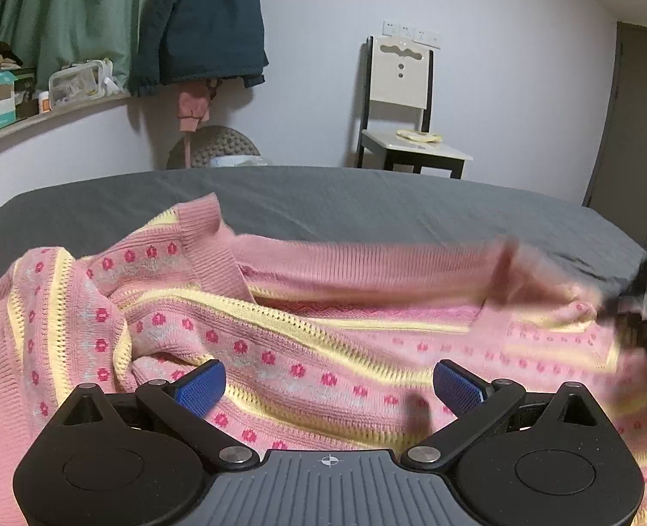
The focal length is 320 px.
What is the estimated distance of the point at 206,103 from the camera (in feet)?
3.657

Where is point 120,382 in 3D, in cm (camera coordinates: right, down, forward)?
(-9.2, 5.2, 11.7)

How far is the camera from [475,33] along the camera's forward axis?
52.51 inches

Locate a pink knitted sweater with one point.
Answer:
(287, 331)

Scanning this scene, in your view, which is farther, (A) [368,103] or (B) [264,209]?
(A) [368,103]

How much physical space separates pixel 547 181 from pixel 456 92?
1039 millimetres

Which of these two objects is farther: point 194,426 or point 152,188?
point 152,188

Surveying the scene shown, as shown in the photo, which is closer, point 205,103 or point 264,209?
point 264,209

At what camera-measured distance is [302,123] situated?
1.510m

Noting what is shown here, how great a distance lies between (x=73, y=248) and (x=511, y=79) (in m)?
2.180

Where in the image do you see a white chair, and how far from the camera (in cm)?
(400,89), 141.2 cm

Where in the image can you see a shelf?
(51, 114)

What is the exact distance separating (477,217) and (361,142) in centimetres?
118.3

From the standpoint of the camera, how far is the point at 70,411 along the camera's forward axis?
0.064m

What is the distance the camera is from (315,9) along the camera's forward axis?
119.8 cm

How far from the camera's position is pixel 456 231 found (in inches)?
14.23

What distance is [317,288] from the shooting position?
19.2 cm

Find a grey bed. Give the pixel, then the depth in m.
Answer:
[352, 202], 0.399 m

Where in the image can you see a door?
(644, 116)

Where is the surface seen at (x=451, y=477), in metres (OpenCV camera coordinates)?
(0.026, 0.044, 0.052)

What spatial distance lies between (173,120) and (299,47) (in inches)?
26.76

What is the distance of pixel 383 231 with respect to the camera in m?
0.338
